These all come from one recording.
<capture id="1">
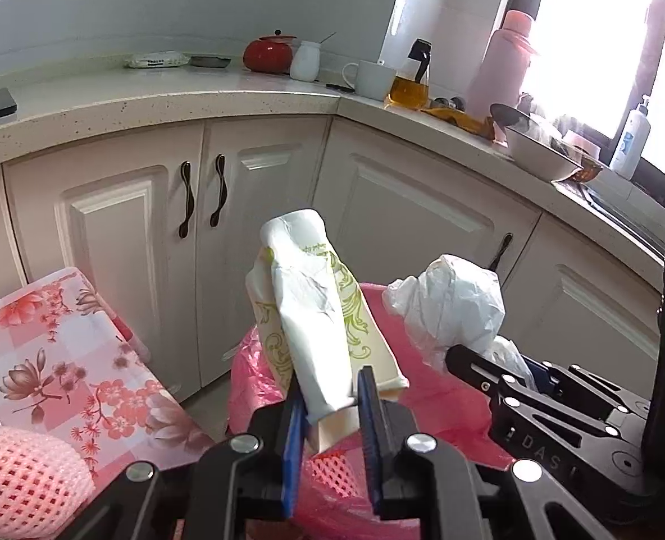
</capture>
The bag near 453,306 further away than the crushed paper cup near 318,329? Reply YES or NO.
YES
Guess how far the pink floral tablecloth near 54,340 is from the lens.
265mm
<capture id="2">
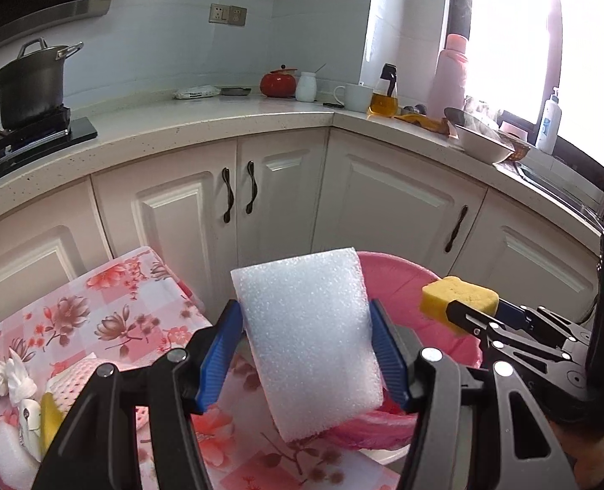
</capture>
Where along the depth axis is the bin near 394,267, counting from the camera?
349mm
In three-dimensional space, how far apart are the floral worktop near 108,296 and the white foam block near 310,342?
357mm
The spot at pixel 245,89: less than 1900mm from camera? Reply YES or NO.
YES
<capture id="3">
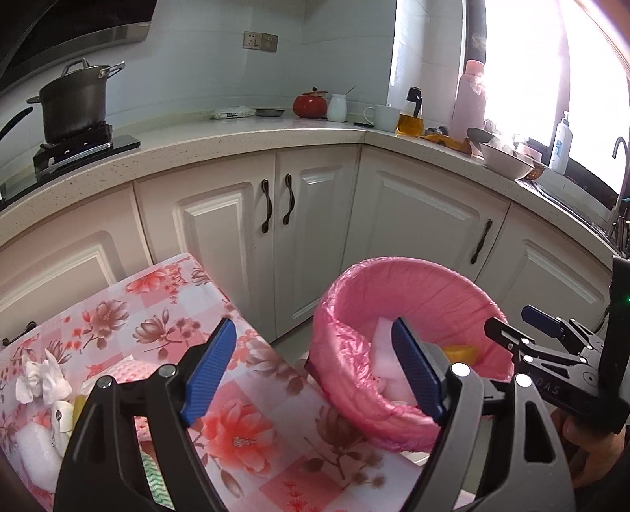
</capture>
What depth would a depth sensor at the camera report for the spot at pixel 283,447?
181mm
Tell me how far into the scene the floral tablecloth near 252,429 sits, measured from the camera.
192mm
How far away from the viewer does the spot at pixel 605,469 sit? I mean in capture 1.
82mm
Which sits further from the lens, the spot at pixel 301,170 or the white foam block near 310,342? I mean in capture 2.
the spot at pixel 301,170
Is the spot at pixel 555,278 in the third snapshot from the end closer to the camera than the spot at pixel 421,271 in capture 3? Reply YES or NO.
NO
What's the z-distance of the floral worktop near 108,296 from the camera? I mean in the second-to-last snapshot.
307mm
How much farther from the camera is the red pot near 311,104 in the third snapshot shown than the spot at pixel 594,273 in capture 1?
352mm
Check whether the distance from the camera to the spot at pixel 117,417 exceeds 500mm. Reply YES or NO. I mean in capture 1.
NO
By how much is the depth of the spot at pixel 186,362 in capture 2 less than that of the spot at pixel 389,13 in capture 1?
632mm
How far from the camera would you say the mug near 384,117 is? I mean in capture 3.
680mm
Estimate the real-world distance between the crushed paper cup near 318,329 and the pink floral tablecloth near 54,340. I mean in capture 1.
319mm
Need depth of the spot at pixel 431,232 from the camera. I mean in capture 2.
595mm
